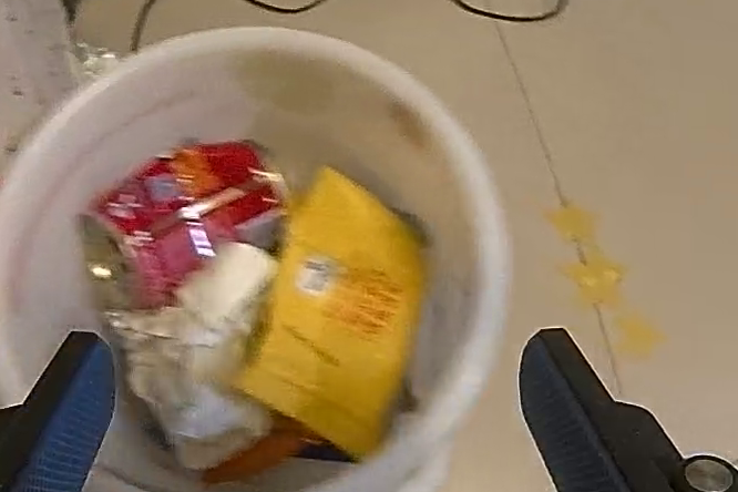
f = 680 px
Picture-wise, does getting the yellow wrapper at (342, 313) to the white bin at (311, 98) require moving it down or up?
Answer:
up
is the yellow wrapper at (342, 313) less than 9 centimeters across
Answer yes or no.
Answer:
Yes.
